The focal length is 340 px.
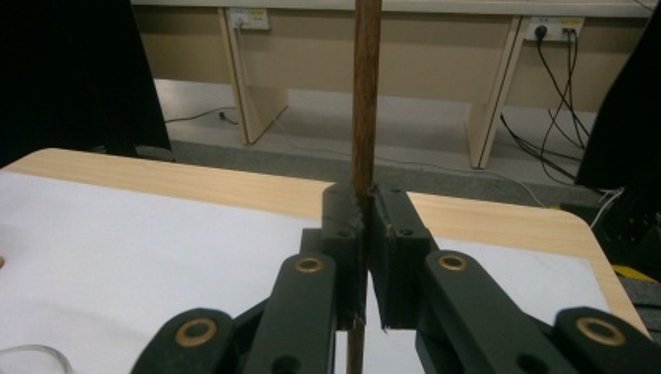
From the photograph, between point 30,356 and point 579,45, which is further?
point 579,45

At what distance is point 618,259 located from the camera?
120.0 centimetres

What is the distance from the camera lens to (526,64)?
4.382 feet

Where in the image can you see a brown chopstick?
(367, 94)

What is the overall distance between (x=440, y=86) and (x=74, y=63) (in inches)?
57.77

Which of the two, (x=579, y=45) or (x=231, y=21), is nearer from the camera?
(x=579, y=45)

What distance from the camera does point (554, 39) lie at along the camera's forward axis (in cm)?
124.7

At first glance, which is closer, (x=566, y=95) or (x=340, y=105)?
(x=566, y=95)

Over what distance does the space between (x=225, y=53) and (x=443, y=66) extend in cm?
99.7

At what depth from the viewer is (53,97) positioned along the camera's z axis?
4.099 feet

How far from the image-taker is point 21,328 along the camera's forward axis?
0.271 m

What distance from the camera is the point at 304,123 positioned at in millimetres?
2117

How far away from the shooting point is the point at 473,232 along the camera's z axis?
1.230ft

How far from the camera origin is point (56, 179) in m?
0.445

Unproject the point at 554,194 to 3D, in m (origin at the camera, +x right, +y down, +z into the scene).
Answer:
(0.988, 0.029, 1.486)

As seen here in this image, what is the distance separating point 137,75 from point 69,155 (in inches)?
37.11

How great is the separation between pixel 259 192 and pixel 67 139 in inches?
52.35

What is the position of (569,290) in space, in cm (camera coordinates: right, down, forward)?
(20.7, 8.9, 29.0)
